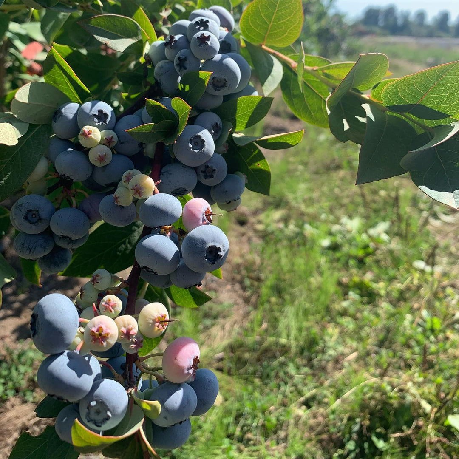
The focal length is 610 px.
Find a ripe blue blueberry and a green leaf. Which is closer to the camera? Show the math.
Ripe blue blueberry: pixel (53, 323), depth ≈ 17.0 cm
Green leaf: pixel (383, 145), depth ≈ 21.6 cm
Depths: 17.0 < 21.6
Closer to the camera: ripe blue blueberry
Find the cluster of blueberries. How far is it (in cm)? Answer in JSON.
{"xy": [109, 381], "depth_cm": 17.1}
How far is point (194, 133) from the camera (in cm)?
20.3
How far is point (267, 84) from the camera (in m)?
0.25
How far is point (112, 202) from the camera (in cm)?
19.8
